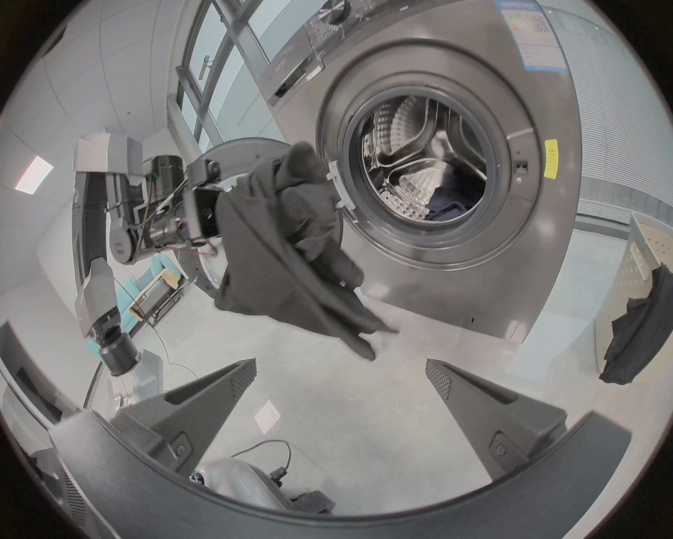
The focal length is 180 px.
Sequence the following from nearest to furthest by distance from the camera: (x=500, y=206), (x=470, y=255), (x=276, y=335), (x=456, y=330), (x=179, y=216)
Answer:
(x=179, y=216)
(x=500, y=206)
(x=470, y=255)
(x=456, y=330)
(x=276, y=335)

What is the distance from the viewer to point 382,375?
485 mm

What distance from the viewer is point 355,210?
0.470 m

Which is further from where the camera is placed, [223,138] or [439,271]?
[223,138]

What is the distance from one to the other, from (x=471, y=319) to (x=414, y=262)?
0.779 feet

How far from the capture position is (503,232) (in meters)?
0.249

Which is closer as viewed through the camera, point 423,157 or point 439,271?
point 439,271

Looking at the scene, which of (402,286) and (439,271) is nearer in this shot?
(439,271)

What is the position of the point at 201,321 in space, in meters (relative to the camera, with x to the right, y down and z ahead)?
(-1.101, 0.436, 1.247)

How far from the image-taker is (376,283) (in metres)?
0.629

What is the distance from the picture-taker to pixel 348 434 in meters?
0.383

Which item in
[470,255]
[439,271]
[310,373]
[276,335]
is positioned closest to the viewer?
[470,255]

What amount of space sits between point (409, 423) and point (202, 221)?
1.878ft

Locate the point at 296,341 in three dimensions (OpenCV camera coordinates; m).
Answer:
(-0.170, 0.307, 0.724)

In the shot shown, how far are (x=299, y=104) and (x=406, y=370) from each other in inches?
29.24

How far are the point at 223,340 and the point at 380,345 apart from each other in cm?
91.1

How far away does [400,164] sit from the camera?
576mm

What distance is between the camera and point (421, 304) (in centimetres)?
53.2

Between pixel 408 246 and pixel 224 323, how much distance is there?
120.5 cm

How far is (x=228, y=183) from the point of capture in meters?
0.347

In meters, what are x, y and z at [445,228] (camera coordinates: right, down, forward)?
(0.248, -0.092, 0.374)

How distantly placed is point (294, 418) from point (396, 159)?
3.062 ft

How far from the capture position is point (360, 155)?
0.413 meters
